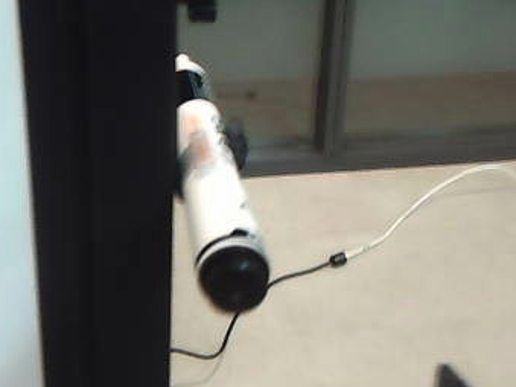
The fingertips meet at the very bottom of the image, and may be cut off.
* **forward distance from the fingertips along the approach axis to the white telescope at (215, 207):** 0.059 metres
